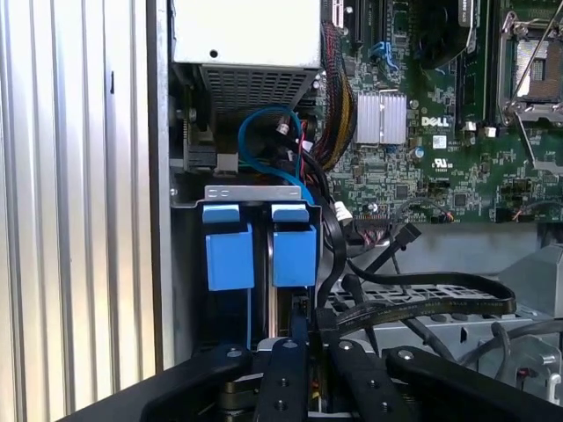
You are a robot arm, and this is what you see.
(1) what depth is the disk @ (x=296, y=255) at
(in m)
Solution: 0.163 m from the camera.
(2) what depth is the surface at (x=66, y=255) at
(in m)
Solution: 0.296 m from the camera.
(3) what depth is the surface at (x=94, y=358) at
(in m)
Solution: 0.305 m from the camera.
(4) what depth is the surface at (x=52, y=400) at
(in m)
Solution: 0.302 m from the camera.
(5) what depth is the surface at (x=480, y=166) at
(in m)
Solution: 0.318 m from the camera.
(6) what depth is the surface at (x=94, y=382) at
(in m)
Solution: 0.306 m from the camera.
